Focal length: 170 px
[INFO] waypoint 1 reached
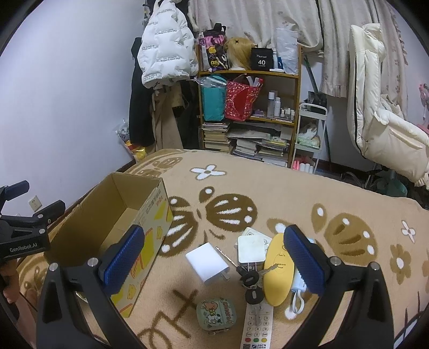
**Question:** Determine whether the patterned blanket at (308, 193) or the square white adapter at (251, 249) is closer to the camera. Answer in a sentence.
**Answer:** The square white adapter is closest.

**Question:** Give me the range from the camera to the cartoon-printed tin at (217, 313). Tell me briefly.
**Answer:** 18.0 cm.

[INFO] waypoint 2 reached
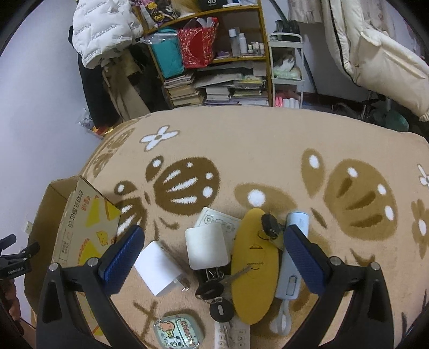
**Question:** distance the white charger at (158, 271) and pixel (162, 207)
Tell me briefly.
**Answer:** Around 10.9 cm, point to point.

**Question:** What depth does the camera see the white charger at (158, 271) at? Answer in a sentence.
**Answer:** Its depth is about 17.8 cm.

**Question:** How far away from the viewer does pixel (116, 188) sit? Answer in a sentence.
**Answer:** I'd say 30.7 cm.

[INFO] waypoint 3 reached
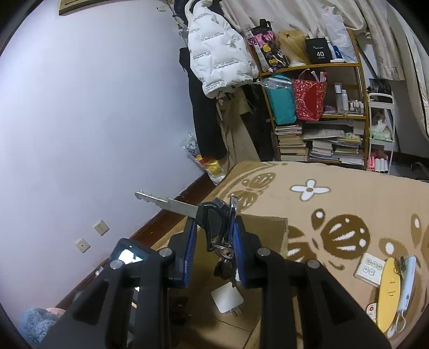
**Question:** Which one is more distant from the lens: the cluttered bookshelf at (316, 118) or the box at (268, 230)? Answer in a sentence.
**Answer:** The cluttered bookshelf is the farther one.

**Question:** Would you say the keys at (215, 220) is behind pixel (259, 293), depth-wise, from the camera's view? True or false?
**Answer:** False

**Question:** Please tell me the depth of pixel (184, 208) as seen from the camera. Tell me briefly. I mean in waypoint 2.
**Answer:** 25.3 cm from the camera.

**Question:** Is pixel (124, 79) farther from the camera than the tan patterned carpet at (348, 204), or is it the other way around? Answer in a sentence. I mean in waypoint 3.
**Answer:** Pixel (124, 79) is further away.

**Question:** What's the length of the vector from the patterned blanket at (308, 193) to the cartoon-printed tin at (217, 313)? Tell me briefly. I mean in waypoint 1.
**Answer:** Roughly 37.9 cm in a straight line.

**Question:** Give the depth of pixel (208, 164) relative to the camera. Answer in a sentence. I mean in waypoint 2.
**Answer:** It's about 29.4 cm away.

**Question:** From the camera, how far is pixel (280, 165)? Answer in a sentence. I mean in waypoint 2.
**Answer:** Pixel (280, 165) sits about 26.1 cm away.

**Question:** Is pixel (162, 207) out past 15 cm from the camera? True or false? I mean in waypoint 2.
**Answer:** True

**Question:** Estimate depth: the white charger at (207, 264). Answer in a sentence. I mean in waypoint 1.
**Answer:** The depth is 24.9 cm.

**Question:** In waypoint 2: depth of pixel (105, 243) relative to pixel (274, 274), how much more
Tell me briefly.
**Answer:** 5.6 cm.

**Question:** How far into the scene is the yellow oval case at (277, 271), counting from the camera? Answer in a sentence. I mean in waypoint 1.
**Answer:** The yellow oval case at (277, 271) sits about 23.0 cm away.

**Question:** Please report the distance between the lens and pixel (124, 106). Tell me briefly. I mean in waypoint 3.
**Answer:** 92.5 cm from the camera.

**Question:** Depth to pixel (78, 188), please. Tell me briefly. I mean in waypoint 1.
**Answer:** Maybe 93.0 cm.

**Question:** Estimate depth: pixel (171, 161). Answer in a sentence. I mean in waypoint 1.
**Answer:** It's roughly 61.6 cm from the lens.

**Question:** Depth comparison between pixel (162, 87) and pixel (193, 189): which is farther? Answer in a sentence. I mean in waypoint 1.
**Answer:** It's pixel (162, 87).

